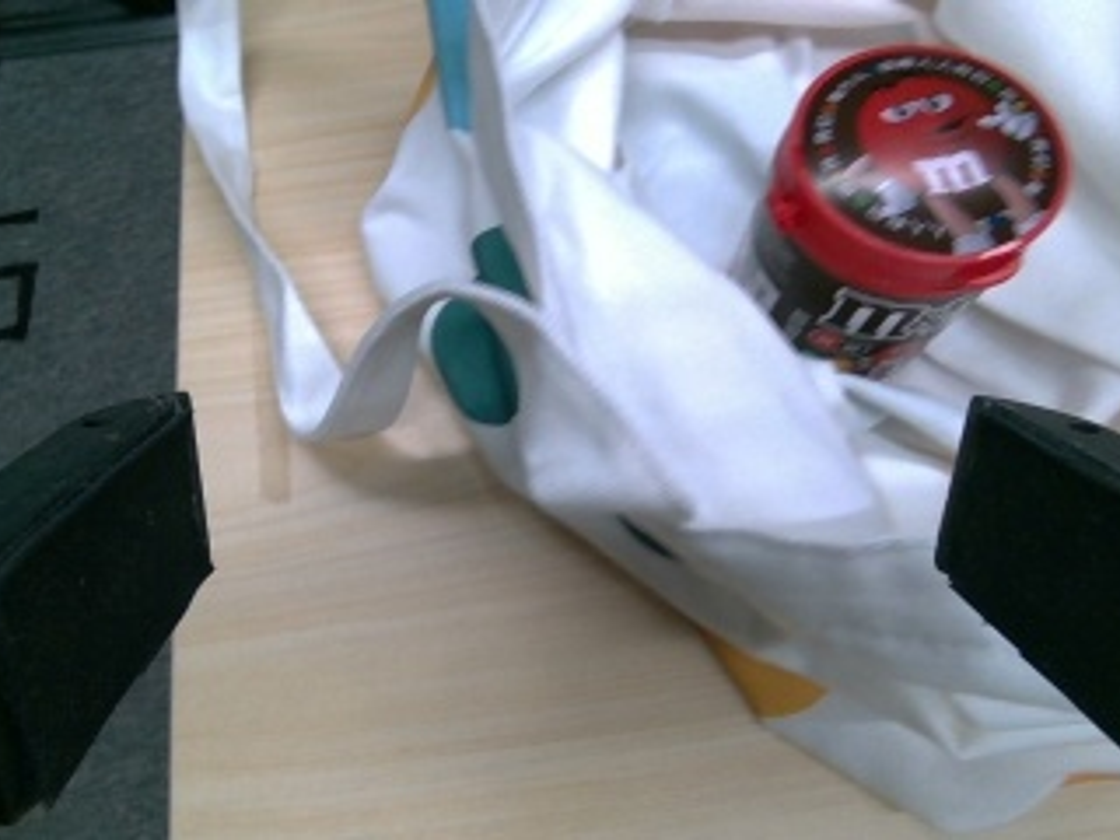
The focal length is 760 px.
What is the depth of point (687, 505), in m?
0.138
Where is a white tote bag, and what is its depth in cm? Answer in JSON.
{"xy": [743, 467], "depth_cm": 16.5}
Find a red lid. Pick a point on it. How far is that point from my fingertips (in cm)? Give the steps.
Where the fingertips would meet: at (586, 433), depth ≈ 11.2 cm
Red lid: at (922, 173), depth ≈ 17.6 cm
Ahead = object depth - fingertip depth = 17.6 - 11.2 = 6.4 cm
Right of the fingertips ≈ 8.4 cm
Down from the fingertips ≈ -6.0 cm
Straight-line distance = √(ahead² + right² + down²) = √(6.4² + 8.4² + (-6.0)²) = 12.1 cm
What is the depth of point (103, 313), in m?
1.123
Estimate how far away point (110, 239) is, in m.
1.171
